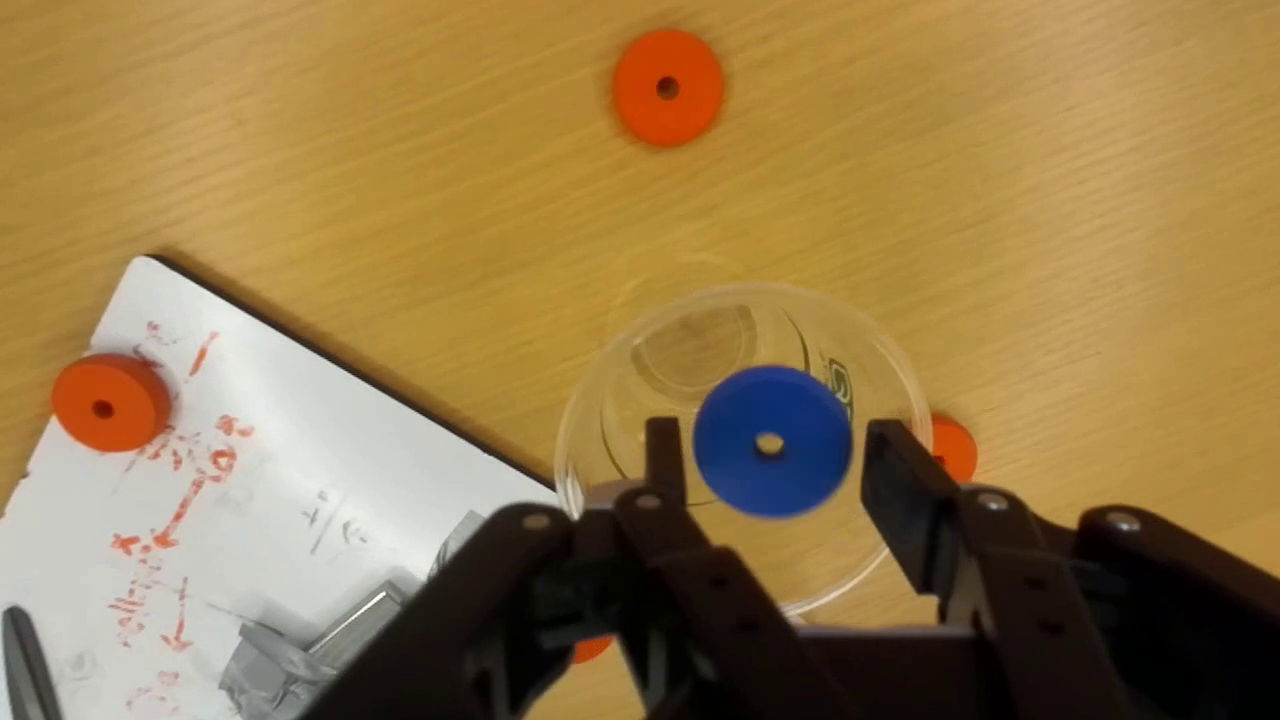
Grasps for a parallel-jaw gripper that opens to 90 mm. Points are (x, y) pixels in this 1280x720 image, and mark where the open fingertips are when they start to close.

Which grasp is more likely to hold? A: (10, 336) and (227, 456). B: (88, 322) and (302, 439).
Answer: A

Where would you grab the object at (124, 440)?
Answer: [[65, 331], [171, 462]]

